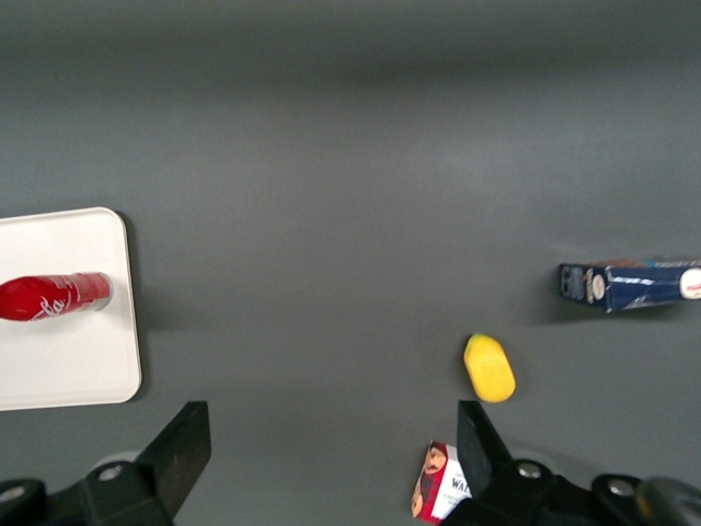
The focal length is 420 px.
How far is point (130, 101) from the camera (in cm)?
57.1
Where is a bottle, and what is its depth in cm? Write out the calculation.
Position in the image: (30, 298)
Edges: (54, 275), (57, 315)
Size in the image = sqrt((57 - 54)^2 + (315 - 275)^2) = 40 px
Physical size: about 4.7 cm
Distance = focal length * physical size / size in the image = 420 * 4.7 / 40 = 49.4 cm
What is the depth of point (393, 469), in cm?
55.0
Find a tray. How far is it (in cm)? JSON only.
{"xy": [77, 358], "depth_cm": 58.3}
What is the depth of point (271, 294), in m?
0.559
